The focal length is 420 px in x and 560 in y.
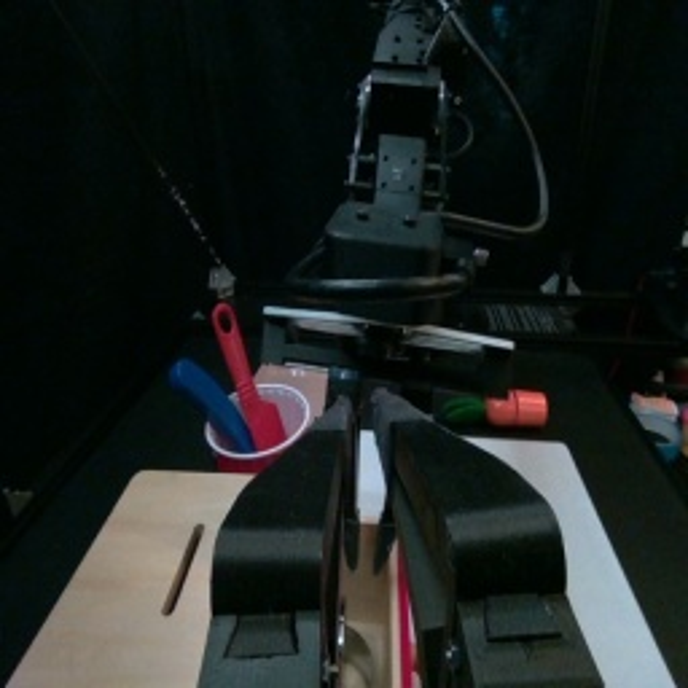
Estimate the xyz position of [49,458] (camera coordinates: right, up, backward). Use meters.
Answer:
(-0.340, -0.098, -0.479)

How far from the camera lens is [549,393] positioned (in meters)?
0.600

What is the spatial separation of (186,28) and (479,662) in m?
0.892

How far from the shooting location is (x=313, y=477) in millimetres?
91

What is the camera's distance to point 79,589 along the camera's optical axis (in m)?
0.248

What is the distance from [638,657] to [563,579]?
1.164ft

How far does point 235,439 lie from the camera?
0.377 meters

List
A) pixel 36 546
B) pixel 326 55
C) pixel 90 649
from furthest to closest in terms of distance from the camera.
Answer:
pixel 326 55
pixel 36 546
pixel 90 649

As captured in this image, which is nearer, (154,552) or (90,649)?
(90,649)

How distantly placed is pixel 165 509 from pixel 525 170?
2.511 feet

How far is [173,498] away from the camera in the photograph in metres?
0.302

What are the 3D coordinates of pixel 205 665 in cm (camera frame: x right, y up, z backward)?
(-2.2, -3.8, -6.6)

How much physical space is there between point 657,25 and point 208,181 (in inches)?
32.58

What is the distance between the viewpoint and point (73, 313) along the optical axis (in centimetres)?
51.5

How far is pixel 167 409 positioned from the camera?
1.945ft

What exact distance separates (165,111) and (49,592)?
0.583 metres

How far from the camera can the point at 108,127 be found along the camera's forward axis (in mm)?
576

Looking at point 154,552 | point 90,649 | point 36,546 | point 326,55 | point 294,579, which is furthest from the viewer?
point 326,55

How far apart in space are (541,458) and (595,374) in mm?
211

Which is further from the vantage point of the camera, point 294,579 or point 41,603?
point 41,603

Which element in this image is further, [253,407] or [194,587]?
[253,407]

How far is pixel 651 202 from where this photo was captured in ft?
2.535

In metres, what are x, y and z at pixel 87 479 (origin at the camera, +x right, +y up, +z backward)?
(-0.303, -0.120, -0.490)
